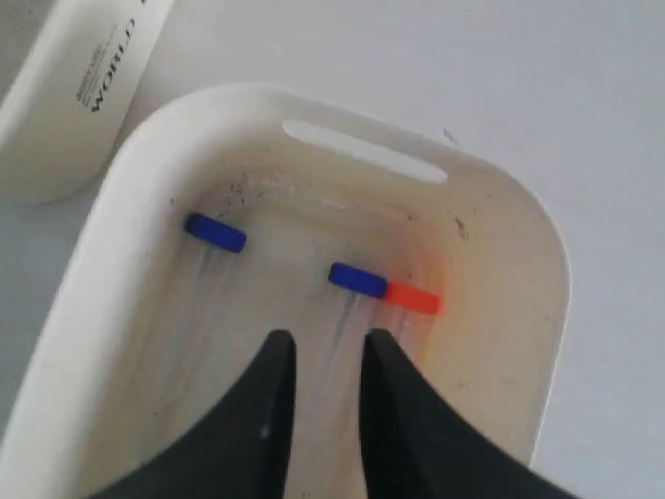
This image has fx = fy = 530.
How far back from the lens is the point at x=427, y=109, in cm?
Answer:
About 33.6 cm
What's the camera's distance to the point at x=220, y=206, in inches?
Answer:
About 12.5 in
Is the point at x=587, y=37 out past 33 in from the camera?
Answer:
No
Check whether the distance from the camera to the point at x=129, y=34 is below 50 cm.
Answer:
Yes
